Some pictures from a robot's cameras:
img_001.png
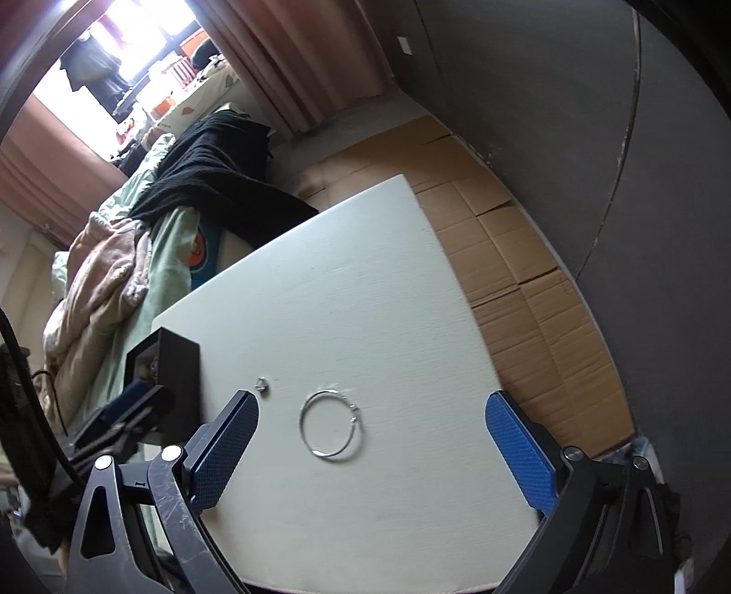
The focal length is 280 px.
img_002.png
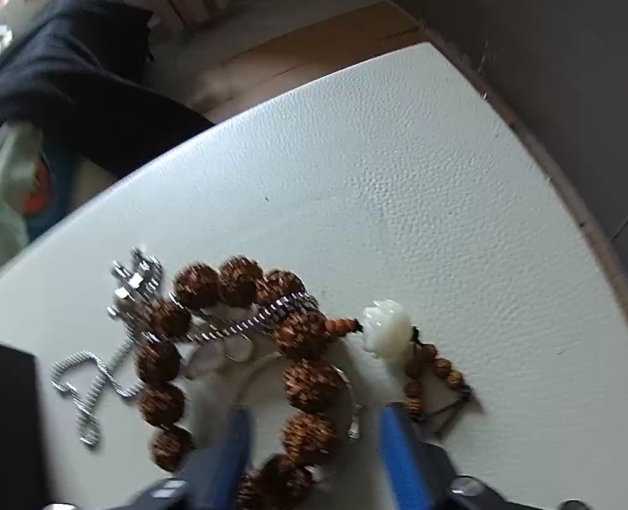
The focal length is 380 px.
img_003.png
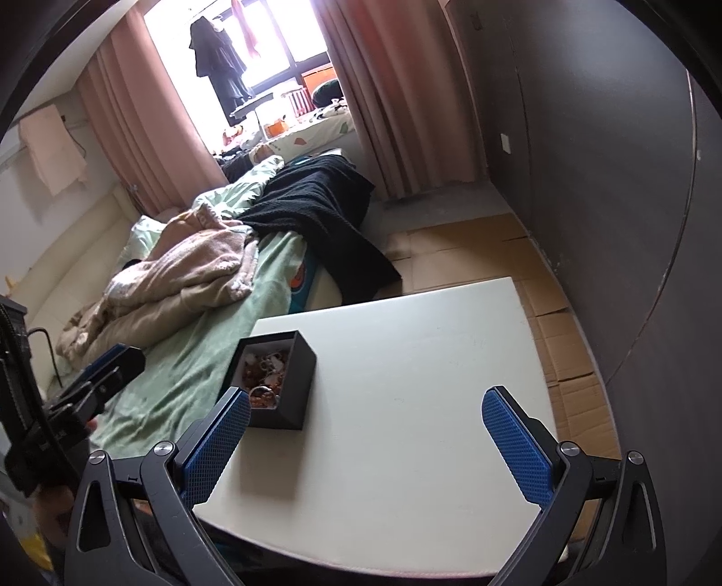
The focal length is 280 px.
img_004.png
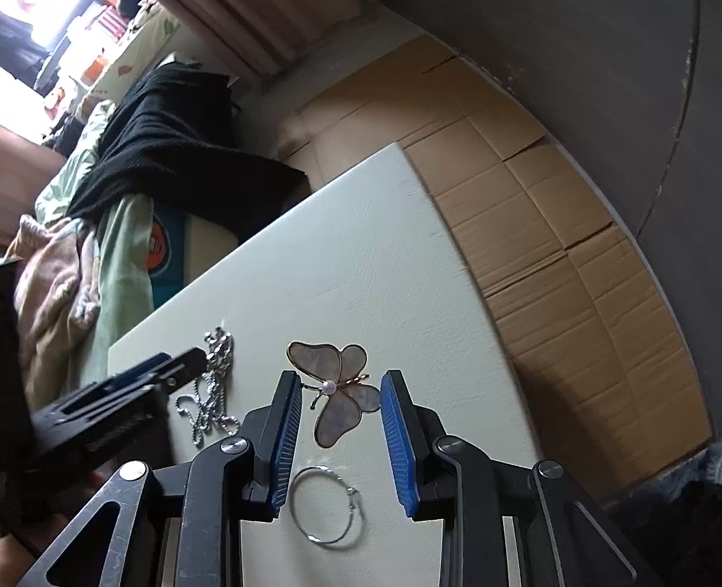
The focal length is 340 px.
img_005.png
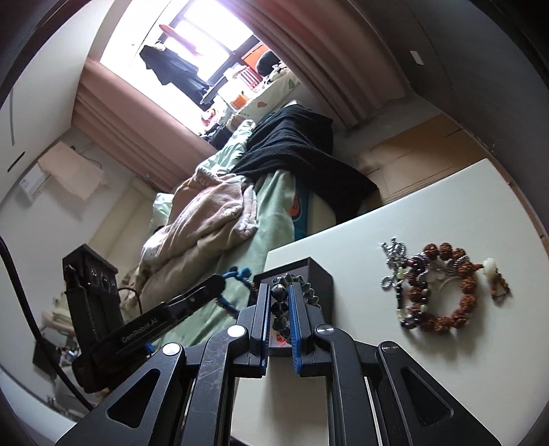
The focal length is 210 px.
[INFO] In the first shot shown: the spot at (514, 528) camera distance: 0.117 metres.
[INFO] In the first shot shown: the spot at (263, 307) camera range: 0.267 metres.
